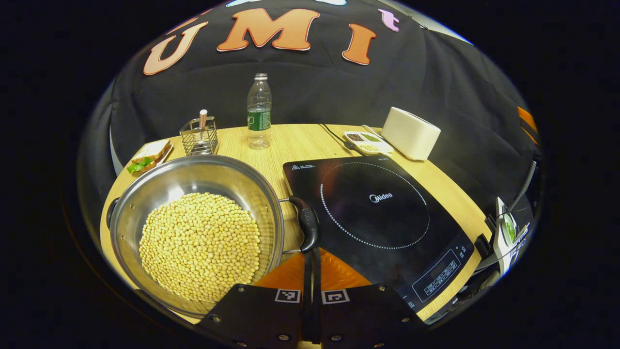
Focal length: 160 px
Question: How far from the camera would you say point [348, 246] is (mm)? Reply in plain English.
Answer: The distance between the lens and point [348, 246] is 159 millimetres.

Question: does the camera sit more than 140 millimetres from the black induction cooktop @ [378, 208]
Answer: Yep

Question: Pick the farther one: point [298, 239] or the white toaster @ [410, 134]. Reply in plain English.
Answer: Checking point [298, 239] against the white toaster @ [410, 134], the farther from the camera turns out to be the white toaster @ [410, 134].

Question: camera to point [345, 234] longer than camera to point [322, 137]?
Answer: Nope

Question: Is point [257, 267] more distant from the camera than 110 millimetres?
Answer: Yep

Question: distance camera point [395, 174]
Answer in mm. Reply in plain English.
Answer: The camera's distance to point [395, 174] comes out to 289 millimetres.

